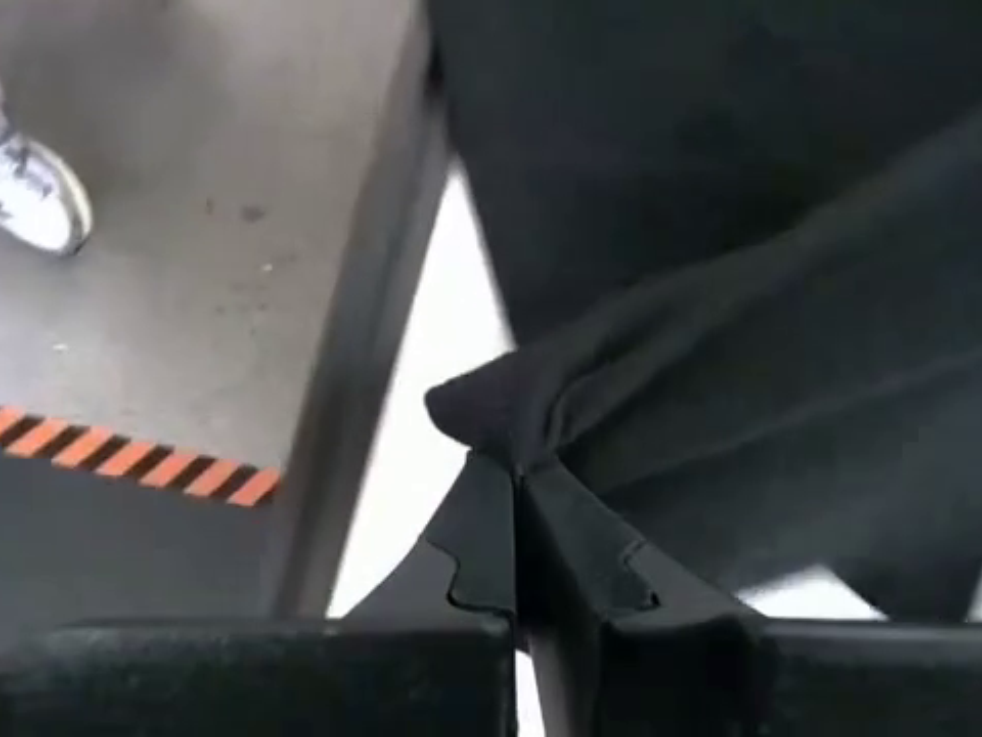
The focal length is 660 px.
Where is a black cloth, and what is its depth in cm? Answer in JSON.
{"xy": [815, 402], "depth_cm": 17.1}
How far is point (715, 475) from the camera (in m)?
0.169
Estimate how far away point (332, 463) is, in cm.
17.7
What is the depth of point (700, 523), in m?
0.170
